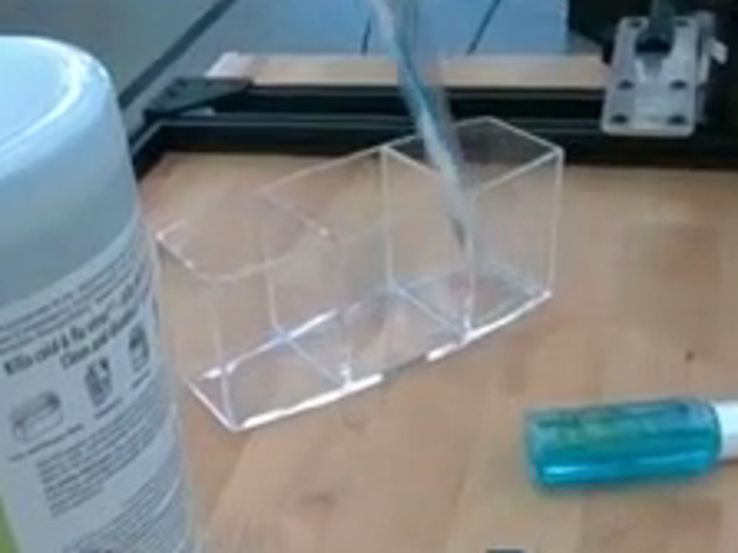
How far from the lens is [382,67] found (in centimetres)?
83.3

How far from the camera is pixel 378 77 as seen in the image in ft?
2.658

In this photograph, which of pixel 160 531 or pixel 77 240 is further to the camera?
pixel 160 531

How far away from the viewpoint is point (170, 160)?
712 millimetres

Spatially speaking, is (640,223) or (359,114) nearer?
(640,223)

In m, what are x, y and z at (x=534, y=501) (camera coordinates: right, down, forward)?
(0.062, 0.087, 0.421)

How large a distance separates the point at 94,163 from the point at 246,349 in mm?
292

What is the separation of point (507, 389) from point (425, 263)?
111 mm

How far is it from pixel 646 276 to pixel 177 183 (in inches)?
11.47

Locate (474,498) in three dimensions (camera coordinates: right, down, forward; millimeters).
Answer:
(40, 87, 424)

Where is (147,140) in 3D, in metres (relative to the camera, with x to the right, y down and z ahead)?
(-0.146, -0.088, 0.701)

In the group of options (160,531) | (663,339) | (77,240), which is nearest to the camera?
(77,240)

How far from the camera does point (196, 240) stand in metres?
0.619

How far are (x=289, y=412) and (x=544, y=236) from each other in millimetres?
151

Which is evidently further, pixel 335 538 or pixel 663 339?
pixel 663 339

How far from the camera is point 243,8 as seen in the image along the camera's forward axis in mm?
3701

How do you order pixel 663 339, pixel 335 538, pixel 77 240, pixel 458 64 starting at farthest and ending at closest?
1. pixel 458 64
2. pixel 663 339
3. pixel 335 538
4. pixel 77 240

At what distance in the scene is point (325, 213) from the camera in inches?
24.84

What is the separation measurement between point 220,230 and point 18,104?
39.3 cm

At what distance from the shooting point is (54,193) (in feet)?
0.723

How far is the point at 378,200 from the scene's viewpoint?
0.643 meters

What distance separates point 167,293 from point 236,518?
0.184 m

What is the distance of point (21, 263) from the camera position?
21.6 centimetres
